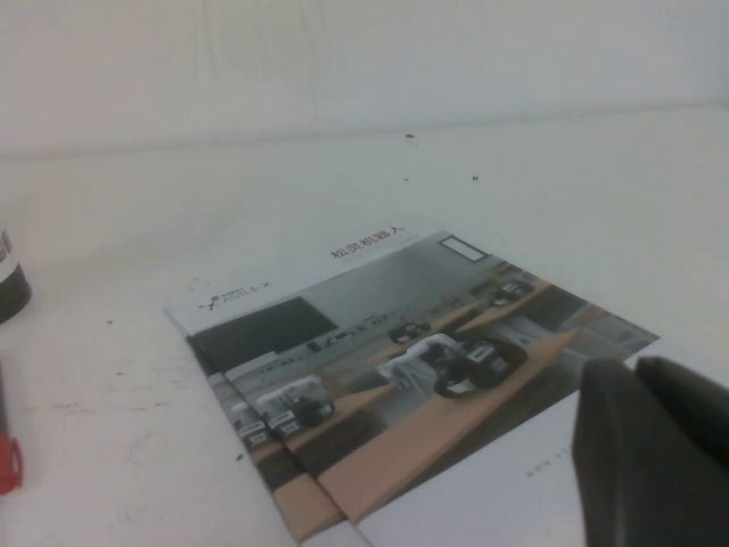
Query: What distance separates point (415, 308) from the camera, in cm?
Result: 45.7cm.
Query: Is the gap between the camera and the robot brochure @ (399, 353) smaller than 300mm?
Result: No
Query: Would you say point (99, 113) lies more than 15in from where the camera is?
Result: Yes
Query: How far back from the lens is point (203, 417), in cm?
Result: 38.6cm from the camera.
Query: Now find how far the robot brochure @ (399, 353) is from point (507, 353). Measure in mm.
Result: Around 64mm, point to point.
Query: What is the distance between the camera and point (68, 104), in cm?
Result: The depth is 77.5cm.
